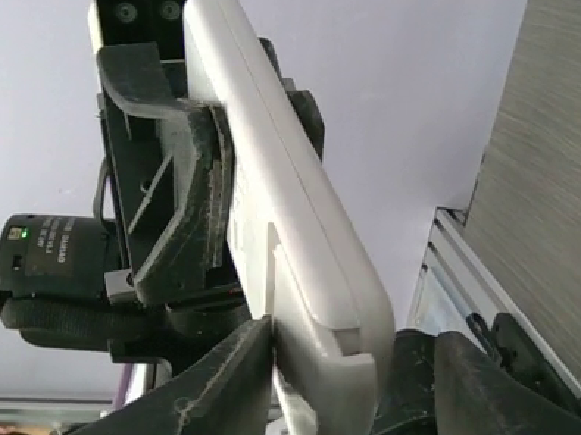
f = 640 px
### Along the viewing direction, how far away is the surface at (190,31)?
That's 18.9cm.

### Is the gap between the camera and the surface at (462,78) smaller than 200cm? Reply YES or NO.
YES

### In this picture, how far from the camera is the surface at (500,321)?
I'd estimate 53.2cm.

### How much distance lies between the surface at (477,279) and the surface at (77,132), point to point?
It's about 41.7cm.

